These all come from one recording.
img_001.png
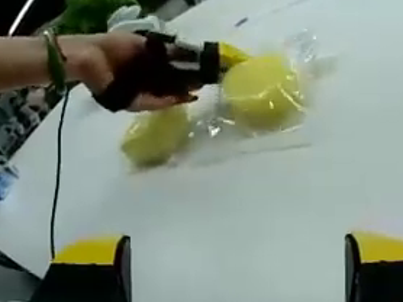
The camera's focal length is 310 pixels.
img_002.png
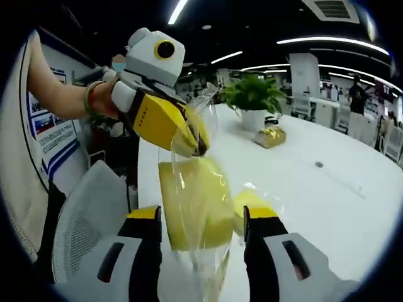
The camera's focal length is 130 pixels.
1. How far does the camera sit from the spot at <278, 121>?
About 79.6cm.
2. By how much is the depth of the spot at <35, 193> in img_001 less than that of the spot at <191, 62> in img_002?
418.8cm.
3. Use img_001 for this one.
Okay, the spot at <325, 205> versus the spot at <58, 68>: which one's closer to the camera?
The spot at <325, 205>.
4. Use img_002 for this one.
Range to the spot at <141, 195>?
About 37.7cm.
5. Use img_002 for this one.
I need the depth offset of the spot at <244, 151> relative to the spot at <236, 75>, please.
About -442.4cm.
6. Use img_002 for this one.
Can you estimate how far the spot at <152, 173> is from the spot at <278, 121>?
About 82.9cm.
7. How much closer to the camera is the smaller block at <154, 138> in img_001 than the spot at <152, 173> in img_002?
10.3cm.
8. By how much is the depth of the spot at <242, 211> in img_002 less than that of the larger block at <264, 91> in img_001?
5.3cm.
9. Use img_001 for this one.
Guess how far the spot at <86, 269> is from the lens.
About 9.2cm.
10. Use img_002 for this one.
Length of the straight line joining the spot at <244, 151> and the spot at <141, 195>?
About 43.6cm.
